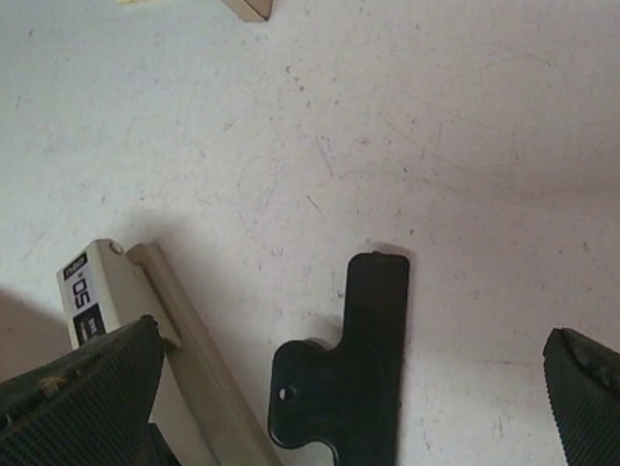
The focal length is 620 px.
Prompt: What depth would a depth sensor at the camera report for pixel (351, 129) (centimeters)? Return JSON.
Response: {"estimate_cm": 23.7}

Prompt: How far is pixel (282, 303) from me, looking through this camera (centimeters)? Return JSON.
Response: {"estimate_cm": 23.7}

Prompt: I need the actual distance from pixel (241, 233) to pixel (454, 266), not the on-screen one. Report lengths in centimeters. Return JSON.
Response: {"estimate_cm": 8.8}

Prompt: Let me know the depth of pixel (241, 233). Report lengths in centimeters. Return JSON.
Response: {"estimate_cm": 25.0}

